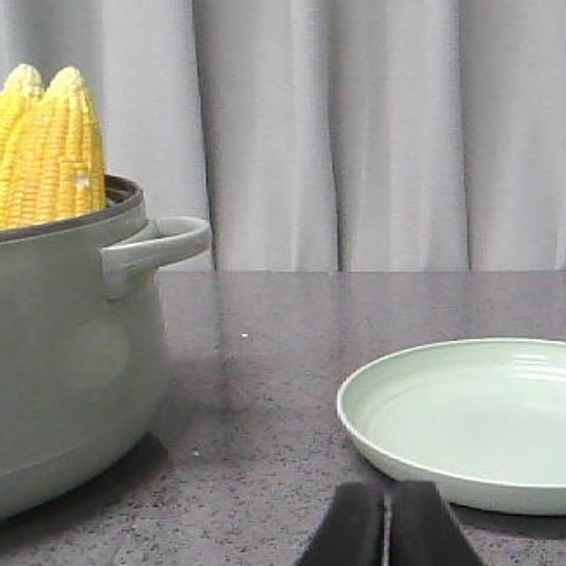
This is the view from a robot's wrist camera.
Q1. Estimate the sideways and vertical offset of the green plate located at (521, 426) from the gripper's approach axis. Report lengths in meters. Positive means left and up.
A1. -0.076, -0.147

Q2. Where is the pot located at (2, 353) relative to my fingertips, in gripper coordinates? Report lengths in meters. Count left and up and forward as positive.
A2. 0.153, -0.061, 0.221

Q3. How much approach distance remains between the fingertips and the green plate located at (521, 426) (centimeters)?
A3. 32.2

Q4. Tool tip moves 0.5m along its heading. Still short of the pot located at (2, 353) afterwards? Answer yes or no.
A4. no

